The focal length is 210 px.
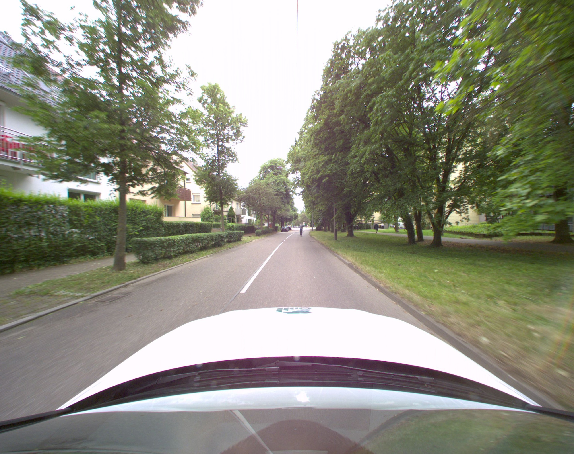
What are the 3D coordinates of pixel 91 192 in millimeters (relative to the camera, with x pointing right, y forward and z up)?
(-11295, 12171, 1850)

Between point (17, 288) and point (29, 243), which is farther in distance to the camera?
point (29, 243)

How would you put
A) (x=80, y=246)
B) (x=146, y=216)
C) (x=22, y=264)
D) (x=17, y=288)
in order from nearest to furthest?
(x=17, y=288) → (x=22, y=264) → (x=80, y=246) → (x=146, y=216)

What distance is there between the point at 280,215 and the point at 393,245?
59.0 metres

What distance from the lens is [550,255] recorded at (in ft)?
29.2

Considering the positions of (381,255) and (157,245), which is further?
(381,255)

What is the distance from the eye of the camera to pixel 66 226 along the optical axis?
8040mm

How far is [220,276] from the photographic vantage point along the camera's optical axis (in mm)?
6452

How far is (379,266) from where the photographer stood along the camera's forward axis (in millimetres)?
6948

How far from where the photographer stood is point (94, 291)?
5.15 meters

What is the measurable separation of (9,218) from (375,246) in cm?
1577

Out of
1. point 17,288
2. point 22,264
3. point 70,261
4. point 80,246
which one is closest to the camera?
point 17,288

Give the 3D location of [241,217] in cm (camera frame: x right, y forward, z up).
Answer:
(-1061, 4558, 165)

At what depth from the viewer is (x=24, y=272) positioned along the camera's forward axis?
266 inches

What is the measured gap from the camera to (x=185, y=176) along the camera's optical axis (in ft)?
27.7

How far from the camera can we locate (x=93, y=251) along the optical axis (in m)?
9.40

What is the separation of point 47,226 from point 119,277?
13.0ft

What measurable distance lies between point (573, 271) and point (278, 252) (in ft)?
35.8

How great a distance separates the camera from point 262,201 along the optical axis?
1274 inches

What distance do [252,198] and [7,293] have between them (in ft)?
92.5

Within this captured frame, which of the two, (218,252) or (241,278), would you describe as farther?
(218,252)

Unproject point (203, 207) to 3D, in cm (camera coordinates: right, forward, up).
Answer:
(-1218, 2994, 254)

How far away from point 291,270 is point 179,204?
18573mm
